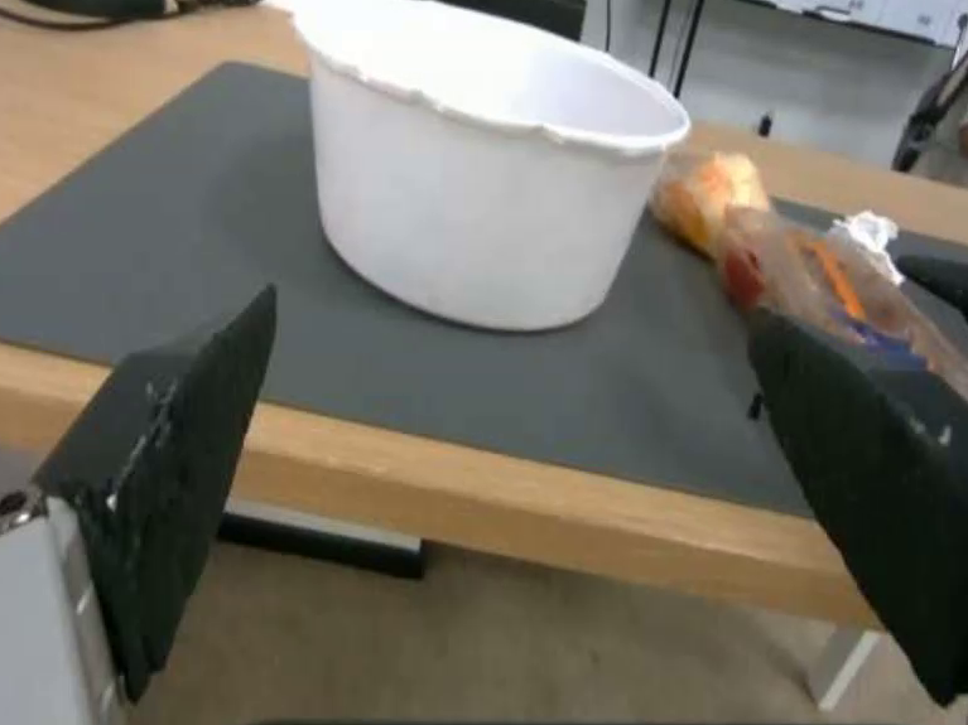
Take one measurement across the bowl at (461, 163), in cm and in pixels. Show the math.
Real size: about 18.2 cm
Edges: (311, 110), (635, 225)
Apparent size = sqrt((635 - 311)^2 + (225 - 110)^2) = 344 px
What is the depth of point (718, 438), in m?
0.311
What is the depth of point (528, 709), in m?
1.105
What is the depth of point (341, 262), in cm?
36.0
